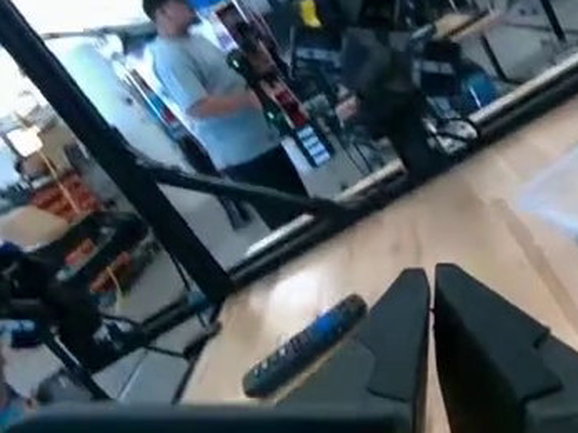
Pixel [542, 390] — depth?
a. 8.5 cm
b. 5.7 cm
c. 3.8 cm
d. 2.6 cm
b.
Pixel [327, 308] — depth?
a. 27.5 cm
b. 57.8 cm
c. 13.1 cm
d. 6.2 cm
b.
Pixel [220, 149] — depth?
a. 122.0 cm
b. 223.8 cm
b.
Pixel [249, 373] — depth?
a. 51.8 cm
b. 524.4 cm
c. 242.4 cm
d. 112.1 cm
a.
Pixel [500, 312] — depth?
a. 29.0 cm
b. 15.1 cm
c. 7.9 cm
c.
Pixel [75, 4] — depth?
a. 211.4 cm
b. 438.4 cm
b.
